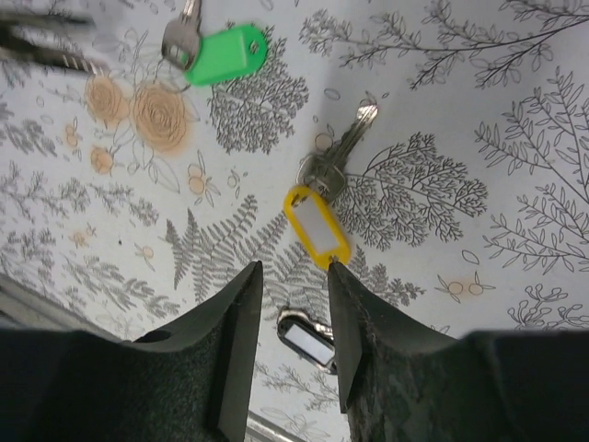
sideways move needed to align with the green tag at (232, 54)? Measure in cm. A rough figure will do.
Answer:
left 3 cm
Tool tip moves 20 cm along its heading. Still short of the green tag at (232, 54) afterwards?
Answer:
nope
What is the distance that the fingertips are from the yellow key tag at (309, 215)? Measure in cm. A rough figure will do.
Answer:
about 5 cm
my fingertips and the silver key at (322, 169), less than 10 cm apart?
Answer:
yep
